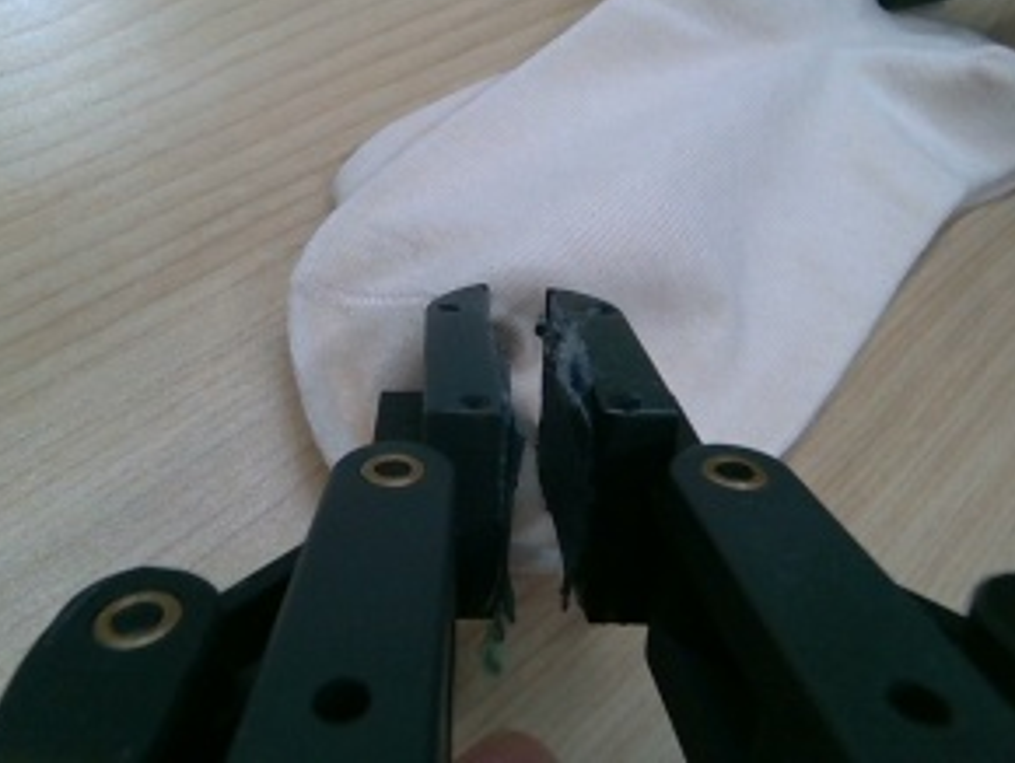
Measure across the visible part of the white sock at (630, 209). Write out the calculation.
True span ≈ 8.0 cm
Endpoints: (487, 81), (831, 390)
Apparent span = √((831 - 487)² + (390 - 81)²) = 462 px
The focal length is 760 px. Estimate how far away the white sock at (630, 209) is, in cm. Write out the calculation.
Depth = focal length · true span / apparent span = 760 · 8.0 / 462 = 13.2 cm
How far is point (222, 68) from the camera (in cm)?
14.2
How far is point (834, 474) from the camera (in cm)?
12.2
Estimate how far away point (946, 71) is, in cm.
16.8
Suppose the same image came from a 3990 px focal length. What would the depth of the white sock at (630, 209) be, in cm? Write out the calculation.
Depth = focal length · true span / apparent span = 3990 · 8.0 / 462 = 69.1 cm
